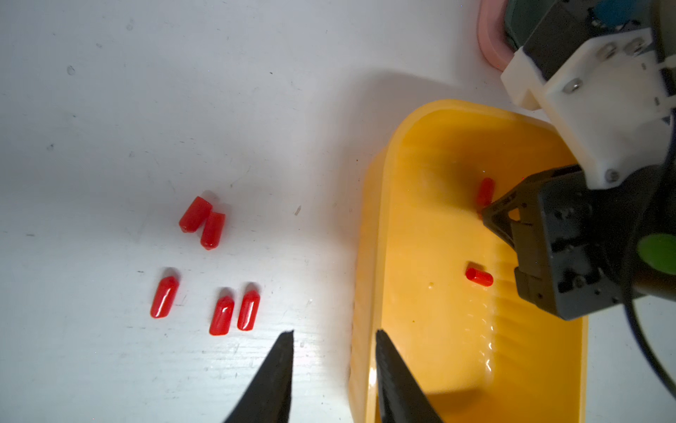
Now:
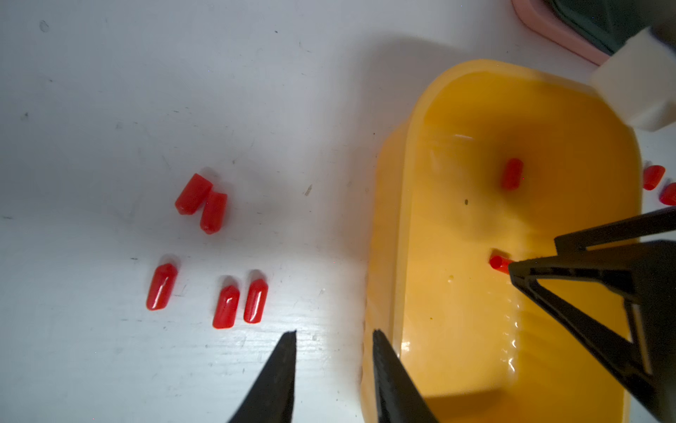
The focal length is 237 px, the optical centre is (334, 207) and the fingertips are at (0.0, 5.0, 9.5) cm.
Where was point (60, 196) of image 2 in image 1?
[77, 216]
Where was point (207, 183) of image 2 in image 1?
[208, 205]
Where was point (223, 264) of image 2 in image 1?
[220, 277]
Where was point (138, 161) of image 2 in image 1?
[147, 185]
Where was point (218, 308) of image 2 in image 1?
[214, 317]
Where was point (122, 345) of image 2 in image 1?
[126, 350]
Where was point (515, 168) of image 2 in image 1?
[488, 187]
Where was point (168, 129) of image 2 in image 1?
[174, 157]
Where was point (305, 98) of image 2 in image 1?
[296, 130]
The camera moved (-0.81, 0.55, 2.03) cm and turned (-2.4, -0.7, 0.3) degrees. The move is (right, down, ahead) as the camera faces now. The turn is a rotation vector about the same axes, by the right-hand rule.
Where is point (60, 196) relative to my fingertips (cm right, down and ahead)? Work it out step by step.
Same point in image 1: (77, 216)
Lens distortion: small
Without the rotation = (77, 216) rotated by (2.4, 0.7, -0.3) degrees = (83, 207)
Parallax in x = 83 - 60 = 23 px
Pixels from centre = 83 - 334 = -251 px
Depth = (focal length * move right - pixels from centre * move ahead) / parallax = (237 * (-0.81) - (-251) * 2.03) / 23 = (-191.97 - (-509.53)) / 23 = 317.56 / 23 = 13.8 cm
Right of the camera: about -16.1 cm
Down from the camera: about -0.6 cm
From the fingertips = (right, down, depth) - fingertips = (-16.1, -0.6, 13.8) - (0.0, 5.0, 9.5) = (-16.1, -5.6, 4.3) cm
Between the fingers? no
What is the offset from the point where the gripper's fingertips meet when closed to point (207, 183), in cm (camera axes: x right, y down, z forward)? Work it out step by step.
Same point in image 1: (208, 205)
Lens distortion: small, but non-square pixels can throw off triangulation
Depth by eye: about 14.4 cm
Right of the camera = (x - centre x) * depth / focal length = (207 - 334) * 14.4 / 237 = -7.7 cm
Down from the camera = (y - centre y) * depth / focal length = (183 - 207) * 14.4 / 237 = -1.5 cm
From the fingertips = (right, down, depth) - fingertips = (-7.7, -1.5, 14.4) - (0.0, 5.0, 9.5) = (-7.7, -6.5, 4.9) cm
Between the fingers? no
